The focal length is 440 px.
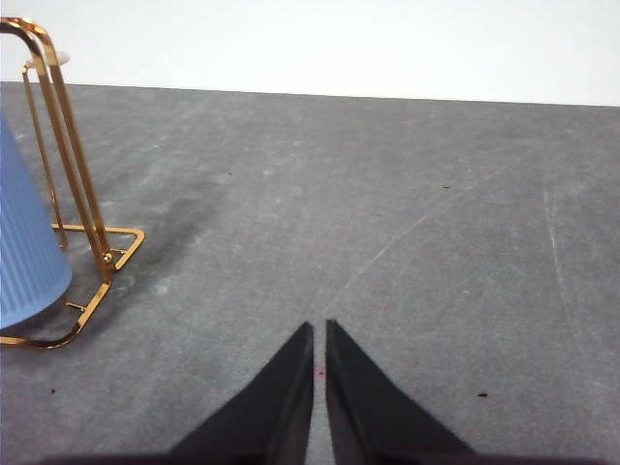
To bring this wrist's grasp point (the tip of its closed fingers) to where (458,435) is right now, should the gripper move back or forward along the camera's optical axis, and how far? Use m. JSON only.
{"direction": "forward", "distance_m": 0.098}

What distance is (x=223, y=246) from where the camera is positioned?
0.357m

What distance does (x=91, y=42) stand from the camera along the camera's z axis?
2.305 feet

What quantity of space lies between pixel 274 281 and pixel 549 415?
18.8 cm

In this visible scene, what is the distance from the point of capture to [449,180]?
0.453 m

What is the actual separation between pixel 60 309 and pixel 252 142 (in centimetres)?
30.5

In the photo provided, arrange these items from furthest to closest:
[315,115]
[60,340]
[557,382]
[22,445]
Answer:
[315,115], [60,340], [557,382], [22,445]

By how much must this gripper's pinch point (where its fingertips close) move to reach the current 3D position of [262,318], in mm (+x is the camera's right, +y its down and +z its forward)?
(-38, 28, 167)

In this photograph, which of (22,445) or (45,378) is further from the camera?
(45,378)

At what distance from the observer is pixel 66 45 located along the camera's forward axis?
0.709 meters

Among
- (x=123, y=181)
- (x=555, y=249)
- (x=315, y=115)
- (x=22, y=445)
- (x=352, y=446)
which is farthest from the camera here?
(x=315, y=115)

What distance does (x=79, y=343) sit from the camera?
272mm

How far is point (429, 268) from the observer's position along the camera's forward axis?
333mm

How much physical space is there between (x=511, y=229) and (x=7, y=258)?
1.183ft

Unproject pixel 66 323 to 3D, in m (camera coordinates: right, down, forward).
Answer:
(-0.163, 0.060, 0.286)

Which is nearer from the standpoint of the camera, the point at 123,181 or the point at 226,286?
the point at 226,286

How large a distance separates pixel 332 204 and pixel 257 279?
12.4cm

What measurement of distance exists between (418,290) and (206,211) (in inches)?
8.07

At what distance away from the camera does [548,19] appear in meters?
0.607

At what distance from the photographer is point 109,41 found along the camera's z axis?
2.290ft

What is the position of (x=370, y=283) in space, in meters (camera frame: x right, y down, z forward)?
(0.039, 0.038, 0.319)

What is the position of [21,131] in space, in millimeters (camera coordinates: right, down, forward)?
(-380, -129, 563)

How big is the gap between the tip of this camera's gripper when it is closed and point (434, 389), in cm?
14.8

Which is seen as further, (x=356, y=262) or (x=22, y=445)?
(x=356, y=262)

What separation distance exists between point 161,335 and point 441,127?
45.0 centimetres

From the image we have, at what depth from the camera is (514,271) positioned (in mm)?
330

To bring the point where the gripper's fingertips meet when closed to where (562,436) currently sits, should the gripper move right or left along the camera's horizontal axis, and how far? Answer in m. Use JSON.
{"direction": "right", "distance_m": 0.122}
